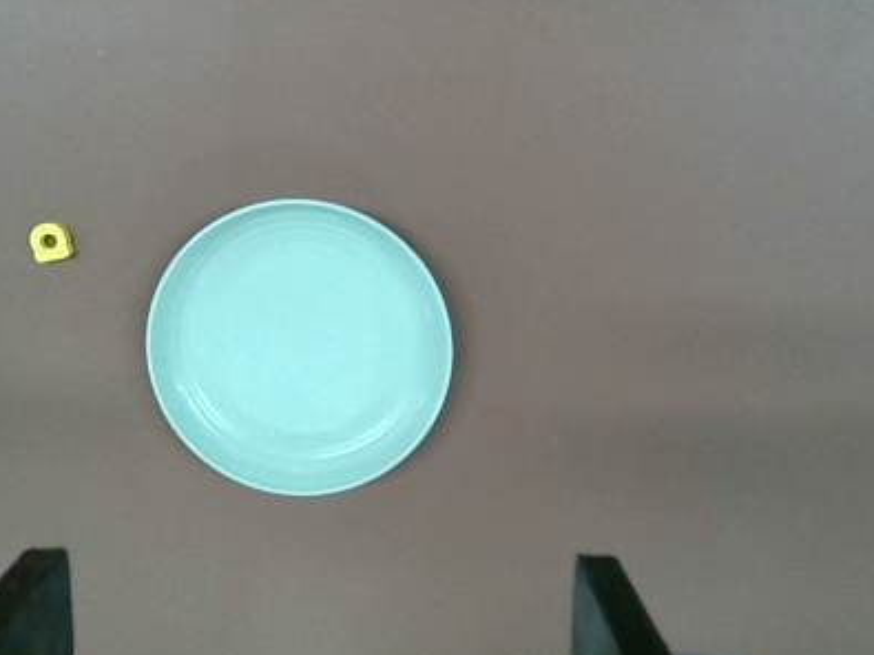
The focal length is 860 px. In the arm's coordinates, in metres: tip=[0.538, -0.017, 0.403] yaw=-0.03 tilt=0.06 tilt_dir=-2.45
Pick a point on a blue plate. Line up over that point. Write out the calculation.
Blue plate: at (299, 341)
Spot straight below the gripper: (390, 260)
Error right in the image ≈ -0.061 m
Error up in the image ≈ -0.056 m
Image right, in the arm's axes = (cos(yaw), sin(yaw)) = (cos(-0.03), sin(-0.03)) = (1.000, -0.030)
Image up, in the arm's axes = (-sin(yaw), cos(yaw)) = (0.030, 1.000)
Move = error right * image right + error up * image up = -0.061 * (1.000, -0.030) + (-0.056) * (0.030, 1.000) = (-0.063, -0.054) m
Goal = tip + move = (0.538, -0.017) + (-0.063, -0.054) = (0.475, -0.071) m
Distance to move = sqrt((-0.063)^2 + (-0.054)^2) = 0.083 m
Already lined up (within 0.02 m)? 0.083 >= 0.02, so no
